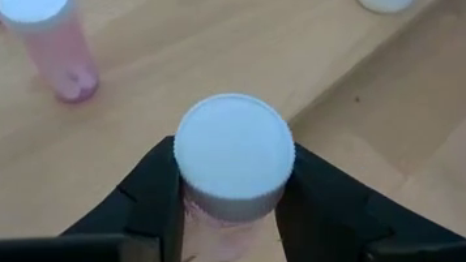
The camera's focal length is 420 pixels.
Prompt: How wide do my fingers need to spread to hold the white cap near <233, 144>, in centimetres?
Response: 2.5cm

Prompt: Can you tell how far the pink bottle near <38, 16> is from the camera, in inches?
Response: 6.0in

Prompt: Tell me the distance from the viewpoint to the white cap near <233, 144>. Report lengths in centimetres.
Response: 9.3cm

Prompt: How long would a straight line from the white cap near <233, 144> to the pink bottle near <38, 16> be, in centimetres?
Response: 9.6cm

